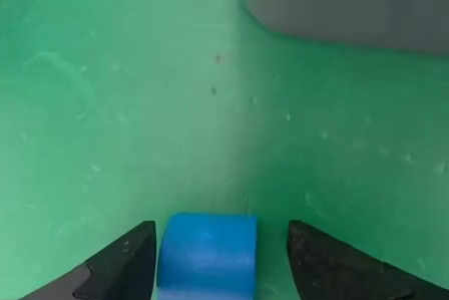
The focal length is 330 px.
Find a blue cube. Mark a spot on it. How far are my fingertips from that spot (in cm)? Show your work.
Where the fingertips would meet: at (225, 240), depth: about 11.0 cm
Blue cube: at (207, 270), depth: about 9.4 cm
Ahead = object depth - fingertip depth = 9.4 - 11.0 = -1.6 cm
Right of the fingertips: about -0.6 cm
Down from the fingertips: about 0.6 cm
Distance = sqrt(ahead^2 + right^2 + down^2) = sqrt((-1.6)^2 + (-0.6)^2 + 0.6^2) = 1.8 cm
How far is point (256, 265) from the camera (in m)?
0.110
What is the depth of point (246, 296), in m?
0.092
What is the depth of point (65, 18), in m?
0.121
